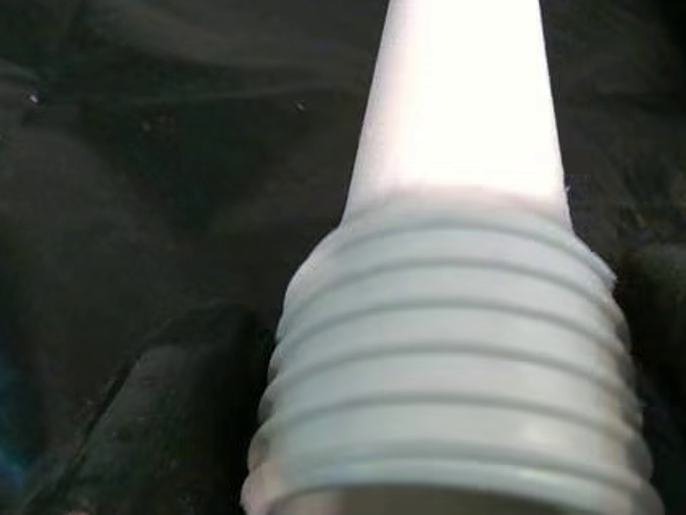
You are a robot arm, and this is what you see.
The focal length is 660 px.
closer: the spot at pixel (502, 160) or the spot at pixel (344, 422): The spot at pixel (344, 422).
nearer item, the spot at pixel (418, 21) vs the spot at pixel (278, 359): The spot at pixel (278, 359).
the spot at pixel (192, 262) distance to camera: 13 cm.
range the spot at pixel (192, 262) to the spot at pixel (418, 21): 6 cm.
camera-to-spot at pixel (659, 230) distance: 13 cm.
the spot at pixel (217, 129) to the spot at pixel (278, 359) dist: 9 cm.
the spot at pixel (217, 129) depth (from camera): 15 cm.
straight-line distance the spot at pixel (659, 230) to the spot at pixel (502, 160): 6 cm.
